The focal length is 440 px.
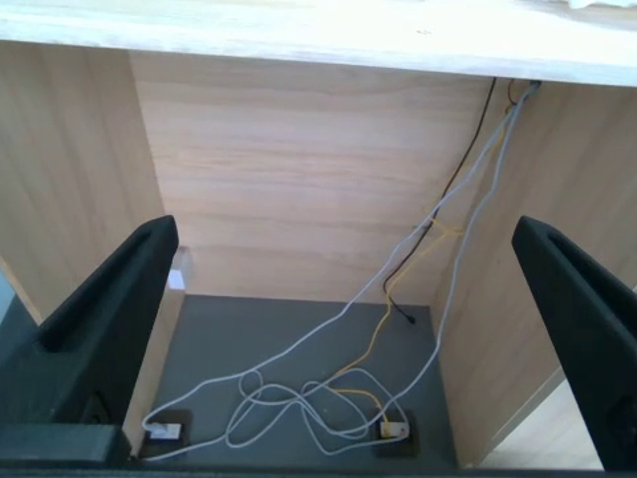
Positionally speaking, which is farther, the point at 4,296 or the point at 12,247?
the point at 4,296

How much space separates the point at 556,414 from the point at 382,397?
18.91 inches

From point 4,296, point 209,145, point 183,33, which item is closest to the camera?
point 183,33

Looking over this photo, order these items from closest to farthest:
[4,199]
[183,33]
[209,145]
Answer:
1. [183,33]
2. [4,199]
3. [209,145]

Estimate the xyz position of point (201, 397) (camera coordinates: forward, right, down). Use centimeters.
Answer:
(116.7, -30.4, 41.2)

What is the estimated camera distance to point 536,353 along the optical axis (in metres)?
0.796

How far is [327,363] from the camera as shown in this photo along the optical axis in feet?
4.104

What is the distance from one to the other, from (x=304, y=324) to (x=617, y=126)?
0.925m

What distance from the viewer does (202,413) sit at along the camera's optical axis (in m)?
1.140

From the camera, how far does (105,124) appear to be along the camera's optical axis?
31.46 inches

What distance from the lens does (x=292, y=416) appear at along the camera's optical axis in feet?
3.785

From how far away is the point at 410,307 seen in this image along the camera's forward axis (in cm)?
137.9

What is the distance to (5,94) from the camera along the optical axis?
1.792 ft

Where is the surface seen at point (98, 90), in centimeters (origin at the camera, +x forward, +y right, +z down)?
(77.2, -37.3, -25.2)

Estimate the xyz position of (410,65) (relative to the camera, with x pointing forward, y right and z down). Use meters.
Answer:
(0.337, 0.069, -0.128)

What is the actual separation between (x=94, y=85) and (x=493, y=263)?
0.841 meters

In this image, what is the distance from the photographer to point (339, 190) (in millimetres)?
1089

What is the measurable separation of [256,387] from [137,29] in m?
1.027

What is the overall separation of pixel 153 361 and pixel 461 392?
772 mm

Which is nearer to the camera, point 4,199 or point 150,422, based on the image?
point 4,199

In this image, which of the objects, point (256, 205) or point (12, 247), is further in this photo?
point (256, 205)

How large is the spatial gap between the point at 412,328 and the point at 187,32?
3.766ft

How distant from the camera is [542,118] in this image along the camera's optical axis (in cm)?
82.6
